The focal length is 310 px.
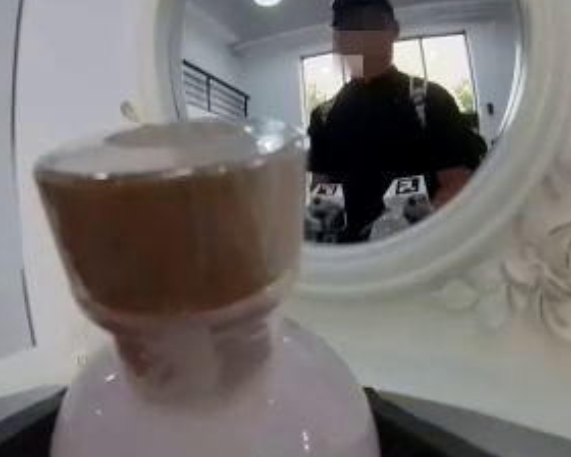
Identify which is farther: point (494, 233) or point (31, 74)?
point (31, 74)

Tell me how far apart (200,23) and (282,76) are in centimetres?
133.3

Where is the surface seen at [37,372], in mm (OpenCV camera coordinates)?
(-364, 221, 343)

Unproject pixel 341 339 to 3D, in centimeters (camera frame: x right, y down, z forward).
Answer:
(6.4, 12.1, 33.2)

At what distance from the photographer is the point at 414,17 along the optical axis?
389.2 cm

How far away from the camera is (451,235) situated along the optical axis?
28.0 centimetres

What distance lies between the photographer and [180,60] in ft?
1.33

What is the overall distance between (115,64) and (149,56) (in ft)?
0.35

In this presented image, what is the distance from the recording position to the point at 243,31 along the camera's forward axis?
4052mm

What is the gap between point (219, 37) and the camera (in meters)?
3.92

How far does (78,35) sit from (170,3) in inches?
11.44

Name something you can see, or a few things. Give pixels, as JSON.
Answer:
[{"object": "brown cork-like cap", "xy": [174, 235]}]

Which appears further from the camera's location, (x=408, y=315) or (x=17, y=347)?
(x=17, y=347)

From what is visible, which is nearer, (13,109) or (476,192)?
(476,192)

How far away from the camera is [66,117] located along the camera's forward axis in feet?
1.75

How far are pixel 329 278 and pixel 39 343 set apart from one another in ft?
3.30

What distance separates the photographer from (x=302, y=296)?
34.6 centimetres

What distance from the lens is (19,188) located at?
2.380 feet
